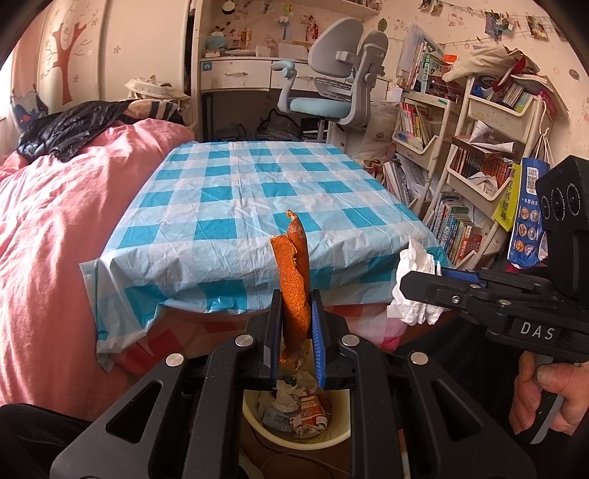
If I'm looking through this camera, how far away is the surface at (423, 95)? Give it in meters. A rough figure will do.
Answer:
0.76 m
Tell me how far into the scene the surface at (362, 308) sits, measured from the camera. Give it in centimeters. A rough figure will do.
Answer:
38 cm
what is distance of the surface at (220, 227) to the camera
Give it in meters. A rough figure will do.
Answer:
0.29 m
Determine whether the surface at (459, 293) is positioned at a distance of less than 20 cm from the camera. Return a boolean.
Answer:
true
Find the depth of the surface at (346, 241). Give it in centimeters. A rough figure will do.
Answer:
29 cm
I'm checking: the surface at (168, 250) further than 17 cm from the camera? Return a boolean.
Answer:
true
